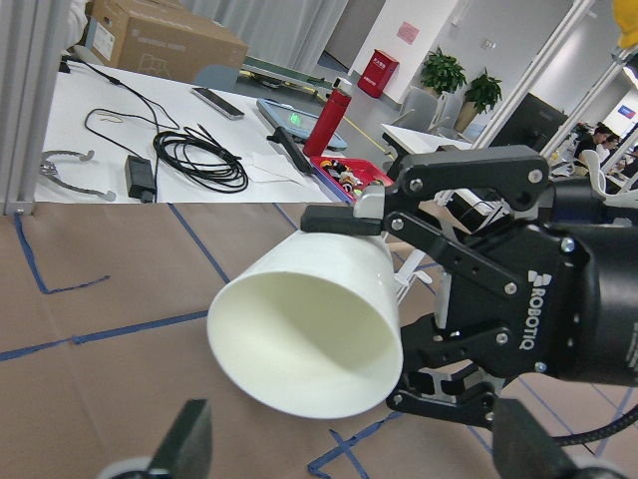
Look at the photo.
the cup left-right relation to gripper	Left
lens-to-cup distance	0.229 m
